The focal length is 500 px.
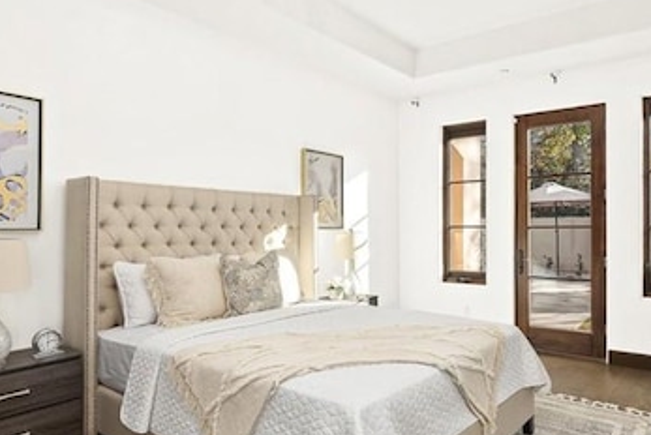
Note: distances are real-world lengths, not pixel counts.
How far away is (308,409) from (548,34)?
3540mm

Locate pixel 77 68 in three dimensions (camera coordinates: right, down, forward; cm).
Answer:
(-138, -85, 314)

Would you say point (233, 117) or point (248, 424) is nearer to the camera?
point (248, 424)

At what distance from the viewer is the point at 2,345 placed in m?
2.50

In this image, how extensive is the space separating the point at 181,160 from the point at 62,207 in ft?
2.63

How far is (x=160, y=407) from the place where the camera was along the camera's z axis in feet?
7.67

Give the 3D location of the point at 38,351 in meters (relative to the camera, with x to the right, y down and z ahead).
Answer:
(-1.40, 0.68, 2.73)

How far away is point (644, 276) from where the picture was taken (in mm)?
3791

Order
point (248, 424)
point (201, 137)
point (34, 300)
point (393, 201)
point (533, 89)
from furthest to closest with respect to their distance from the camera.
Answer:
point (393, 201) → point (533, 89) → point (201, 137) → point (34, 300) → point (248, 424)

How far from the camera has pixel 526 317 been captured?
454cm

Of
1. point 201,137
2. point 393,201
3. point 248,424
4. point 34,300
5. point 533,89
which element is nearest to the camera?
point 248,424

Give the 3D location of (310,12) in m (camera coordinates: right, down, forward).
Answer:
(-0.08, -1.46, 3.63)

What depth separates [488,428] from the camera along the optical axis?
2085mm

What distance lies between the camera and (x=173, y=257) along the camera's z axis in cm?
334

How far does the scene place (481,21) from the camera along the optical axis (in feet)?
13.2

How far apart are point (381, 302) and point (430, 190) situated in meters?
1.32

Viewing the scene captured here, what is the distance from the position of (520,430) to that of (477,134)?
124 inches

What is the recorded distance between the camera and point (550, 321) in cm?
440

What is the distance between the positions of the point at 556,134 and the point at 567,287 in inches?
56.7

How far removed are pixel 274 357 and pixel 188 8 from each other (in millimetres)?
2444

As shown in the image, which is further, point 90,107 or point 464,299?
point 464,299

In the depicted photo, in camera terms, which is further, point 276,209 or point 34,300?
point 276,209

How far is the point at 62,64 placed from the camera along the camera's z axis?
3.08 m
